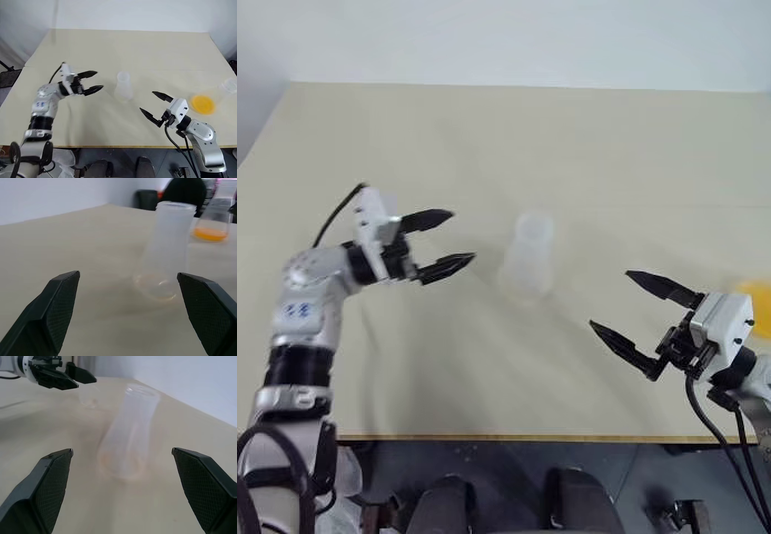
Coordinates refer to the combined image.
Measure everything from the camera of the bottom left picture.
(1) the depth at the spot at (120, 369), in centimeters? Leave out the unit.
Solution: 90.0
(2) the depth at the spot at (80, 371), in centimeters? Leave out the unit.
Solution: 32.0
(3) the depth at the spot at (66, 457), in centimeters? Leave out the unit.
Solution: 8.9
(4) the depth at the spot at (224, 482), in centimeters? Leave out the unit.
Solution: 6.0
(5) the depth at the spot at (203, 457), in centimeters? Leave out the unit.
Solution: 7.4
